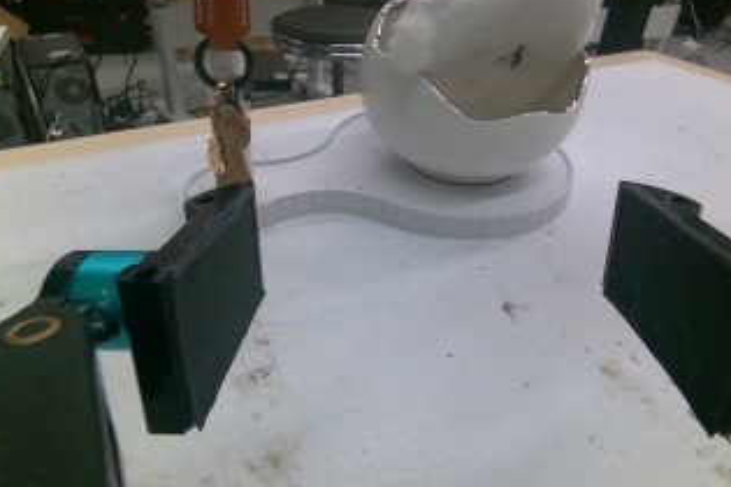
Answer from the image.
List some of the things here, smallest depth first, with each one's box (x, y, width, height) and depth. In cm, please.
black stool: [272, 5, 106, 90], 108.6 cm
black computer tower: [21, 32, 86, 107], 137.7 cm

